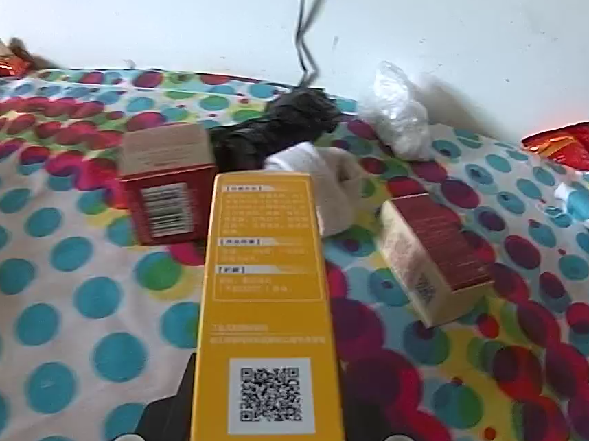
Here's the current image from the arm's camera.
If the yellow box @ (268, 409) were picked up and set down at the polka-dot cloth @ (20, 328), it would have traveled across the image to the left.
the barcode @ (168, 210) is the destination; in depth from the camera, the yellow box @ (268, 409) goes farther
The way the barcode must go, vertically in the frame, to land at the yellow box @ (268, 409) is down.
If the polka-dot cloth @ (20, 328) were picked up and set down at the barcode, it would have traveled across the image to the right.
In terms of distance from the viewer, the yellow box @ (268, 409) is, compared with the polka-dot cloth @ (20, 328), closer.
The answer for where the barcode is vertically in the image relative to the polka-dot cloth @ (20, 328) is up.
